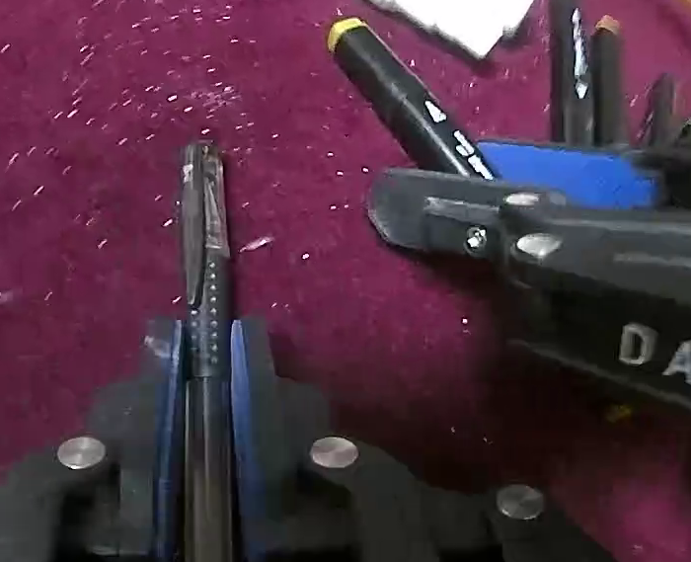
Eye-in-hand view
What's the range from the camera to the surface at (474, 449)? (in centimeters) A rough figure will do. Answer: That's 14cm.
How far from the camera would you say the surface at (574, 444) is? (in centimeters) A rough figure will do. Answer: 15cm, roughly.
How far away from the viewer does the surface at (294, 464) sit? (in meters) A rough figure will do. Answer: It's 0.09m away.
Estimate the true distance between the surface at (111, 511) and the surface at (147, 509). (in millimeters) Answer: Looks like 5mm.
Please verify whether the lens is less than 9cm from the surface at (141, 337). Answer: No.
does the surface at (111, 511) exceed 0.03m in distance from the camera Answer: Yes.
